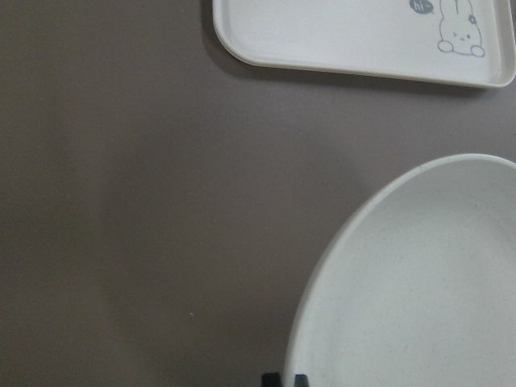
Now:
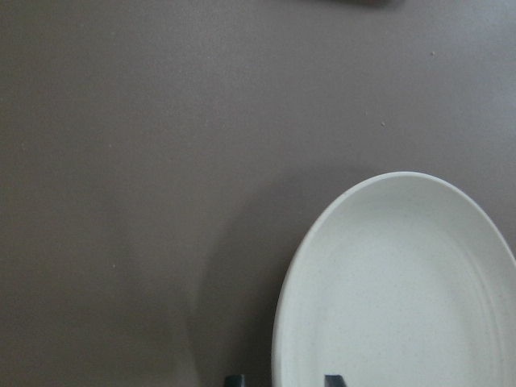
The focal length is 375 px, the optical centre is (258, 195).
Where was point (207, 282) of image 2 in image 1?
hidden
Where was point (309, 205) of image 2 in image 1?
hidden
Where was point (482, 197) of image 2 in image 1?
out of view
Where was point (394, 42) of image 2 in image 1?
[476, 135]
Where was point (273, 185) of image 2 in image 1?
hidden
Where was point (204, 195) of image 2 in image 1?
hidden
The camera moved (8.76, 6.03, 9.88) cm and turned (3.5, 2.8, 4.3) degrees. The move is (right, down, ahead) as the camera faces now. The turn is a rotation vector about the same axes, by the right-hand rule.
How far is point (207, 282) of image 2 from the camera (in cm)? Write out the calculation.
Match in image 1: hidden, so can't triangulate
Estimated depth ≈ 18.7 cm
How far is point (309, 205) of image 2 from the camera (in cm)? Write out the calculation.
Match in image 1: hidden, so can't triangulate
Estimated depth ≈ 21.7 cm
